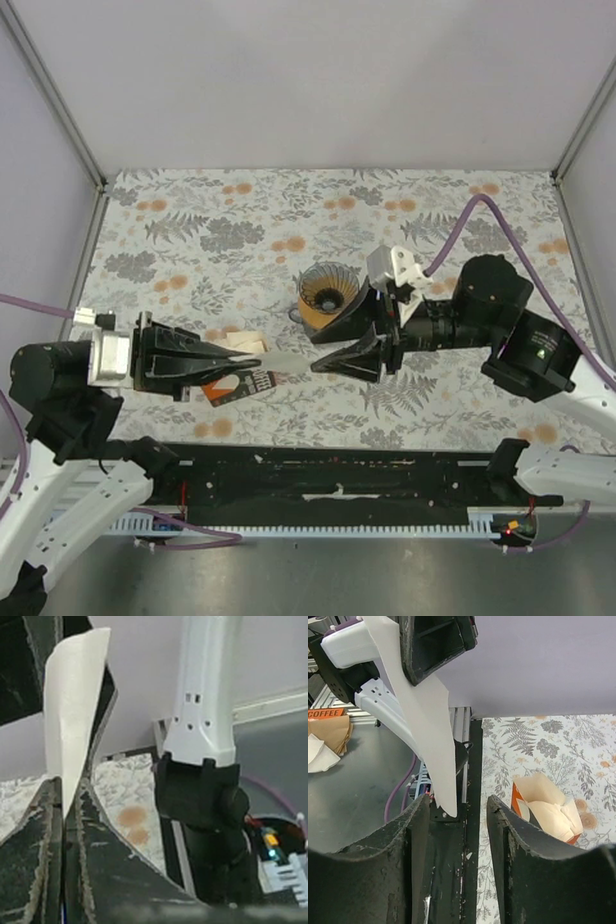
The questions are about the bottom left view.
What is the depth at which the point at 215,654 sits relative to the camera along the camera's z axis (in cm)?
57.3

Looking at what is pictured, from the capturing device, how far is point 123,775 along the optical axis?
873mm

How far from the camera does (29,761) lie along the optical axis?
951mm

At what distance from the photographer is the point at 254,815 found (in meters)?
0.76

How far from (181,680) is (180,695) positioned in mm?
16

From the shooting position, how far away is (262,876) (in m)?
0.69

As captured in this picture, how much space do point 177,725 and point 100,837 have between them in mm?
509

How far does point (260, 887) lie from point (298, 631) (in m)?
0.41

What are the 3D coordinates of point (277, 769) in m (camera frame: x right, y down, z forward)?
(0.161, -0.003, 0.819)

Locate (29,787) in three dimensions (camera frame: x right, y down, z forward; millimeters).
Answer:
(-190, 26, 891)

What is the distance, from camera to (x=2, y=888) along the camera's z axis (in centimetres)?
8.1

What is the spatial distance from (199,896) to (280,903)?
0.08 m

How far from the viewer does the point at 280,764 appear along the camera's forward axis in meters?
0.83

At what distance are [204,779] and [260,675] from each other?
37.8 cm

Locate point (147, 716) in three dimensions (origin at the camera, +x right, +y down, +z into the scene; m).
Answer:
(-0.012, -0.086, 0.947)

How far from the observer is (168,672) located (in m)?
0.91

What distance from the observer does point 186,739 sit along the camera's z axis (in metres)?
0.60

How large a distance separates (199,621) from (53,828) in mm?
486
